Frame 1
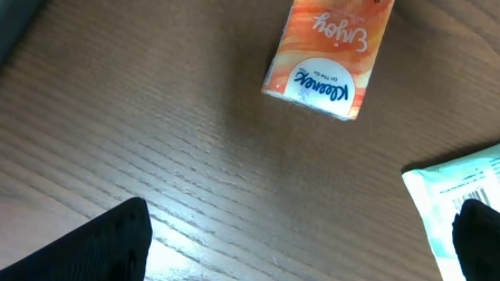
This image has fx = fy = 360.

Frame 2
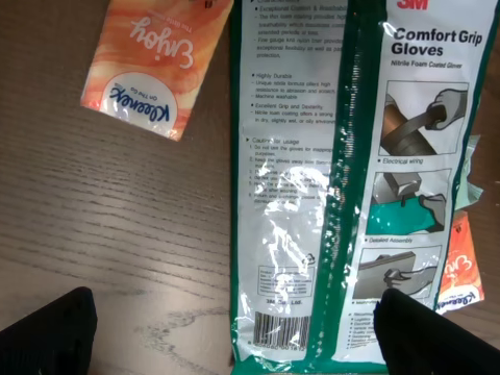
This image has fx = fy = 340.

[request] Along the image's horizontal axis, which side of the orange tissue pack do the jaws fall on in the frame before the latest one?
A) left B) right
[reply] A) left
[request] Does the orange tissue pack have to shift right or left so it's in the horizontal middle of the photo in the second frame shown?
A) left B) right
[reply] B) right
